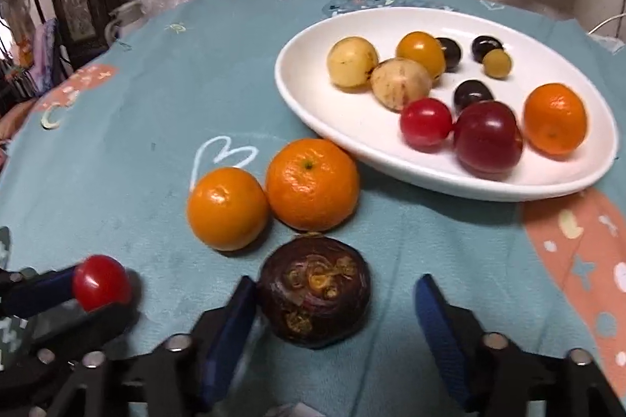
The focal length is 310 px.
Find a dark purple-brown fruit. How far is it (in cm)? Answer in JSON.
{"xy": [315, 281], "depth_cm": 11.2}
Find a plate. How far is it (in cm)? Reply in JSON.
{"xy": [354, 121], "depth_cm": 19.5}
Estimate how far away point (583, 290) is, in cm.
11.6
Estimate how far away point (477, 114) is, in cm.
14.1
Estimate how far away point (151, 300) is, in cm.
12.9
